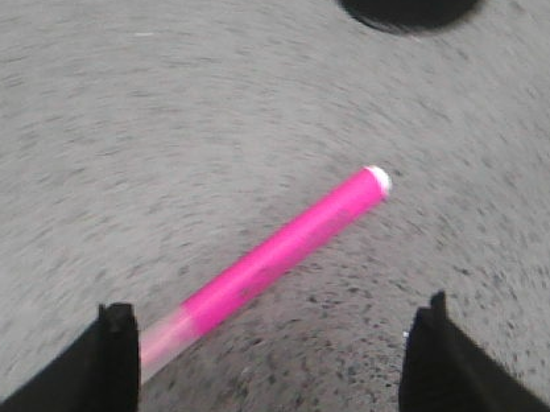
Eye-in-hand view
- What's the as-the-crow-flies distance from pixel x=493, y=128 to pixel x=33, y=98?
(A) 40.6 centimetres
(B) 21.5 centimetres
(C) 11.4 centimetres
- (B)
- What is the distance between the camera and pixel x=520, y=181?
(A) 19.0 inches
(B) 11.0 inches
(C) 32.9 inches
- (B)
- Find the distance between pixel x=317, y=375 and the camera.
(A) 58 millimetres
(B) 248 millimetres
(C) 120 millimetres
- (B)
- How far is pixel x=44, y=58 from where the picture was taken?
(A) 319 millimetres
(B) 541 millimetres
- (A)
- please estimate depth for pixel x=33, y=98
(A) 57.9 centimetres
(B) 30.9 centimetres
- (B)
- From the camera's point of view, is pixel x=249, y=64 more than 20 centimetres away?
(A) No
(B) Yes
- (B)
